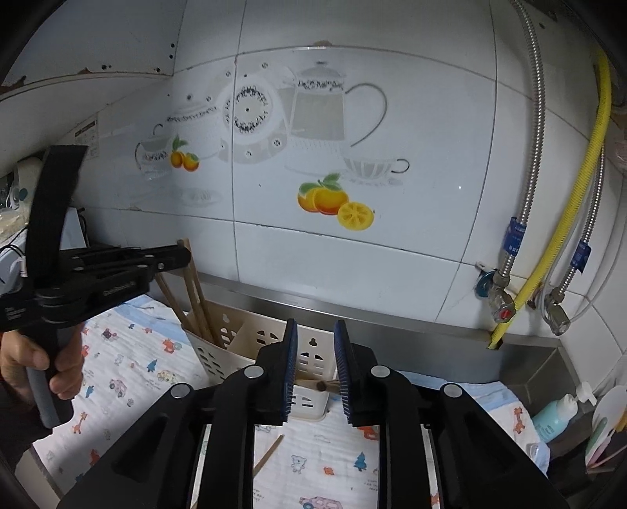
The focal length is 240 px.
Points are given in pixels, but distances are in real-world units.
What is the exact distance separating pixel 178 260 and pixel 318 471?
1.006 feet

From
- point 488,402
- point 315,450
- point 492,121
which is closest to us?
point 492,121

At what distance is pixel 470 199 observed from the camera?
9.55 inches

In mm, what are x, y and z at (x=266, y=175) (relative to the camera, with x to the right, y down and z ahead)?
(-61, -120, 299)

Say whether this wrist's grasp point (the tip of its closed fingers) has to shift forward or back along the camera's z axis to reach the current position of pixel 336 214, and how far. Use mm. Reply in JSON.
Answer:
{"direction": "forward", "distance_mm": 173}

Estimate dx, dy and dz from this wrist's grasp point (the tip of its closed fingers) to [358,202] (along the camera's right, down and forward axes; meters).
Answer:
(0.055, -0.115, 0.157)

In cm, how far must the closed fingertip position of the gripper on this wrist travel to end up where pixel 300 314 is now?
24.0

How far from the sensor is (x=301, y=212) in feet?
1.03

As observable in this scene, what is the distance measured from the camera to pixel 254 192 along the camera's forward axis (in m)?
0.32

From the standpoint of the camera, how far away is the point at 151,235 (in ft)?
1.35

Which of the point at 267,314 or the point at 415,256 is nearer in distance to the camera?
the point at 415,256

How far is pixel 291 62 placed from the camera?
21.4 cm

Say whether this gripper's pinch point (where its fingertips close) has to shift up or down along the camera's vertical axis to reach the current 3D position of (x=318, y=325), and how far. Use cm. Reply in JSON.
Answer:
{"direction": "down", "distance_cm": 5.4}

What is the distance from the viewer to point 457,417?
51 mm

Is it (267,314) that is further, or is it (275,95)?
(267,314)

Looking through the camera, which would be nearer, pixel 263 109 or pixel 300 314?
pixel 263 109

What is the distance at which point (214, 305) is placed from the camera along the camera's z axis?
0.996 ft

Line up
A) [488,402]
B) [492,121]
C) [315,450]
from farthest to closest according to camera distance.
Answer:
[488,402] > [315,450] > [492,121]

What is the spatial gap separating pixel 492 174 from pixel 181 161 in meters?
0.44

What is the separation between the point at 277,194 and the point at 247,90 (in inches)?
5.99

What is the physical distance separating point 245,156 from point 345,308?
0.870 feet

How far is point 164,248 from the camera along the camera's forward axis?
0.619 ft

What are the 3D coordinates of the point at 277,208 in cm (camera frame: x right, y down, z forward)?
(-4.8, -7.8, 31.9)

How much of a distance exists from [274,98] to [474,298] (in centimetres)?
39.3

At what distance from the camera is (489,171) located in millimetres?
217

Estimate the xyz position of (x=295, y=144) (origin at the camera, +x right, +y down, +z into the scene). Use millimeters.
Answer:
(-21, -149, 269)

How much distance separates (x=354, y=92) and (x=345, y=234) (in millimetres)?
182
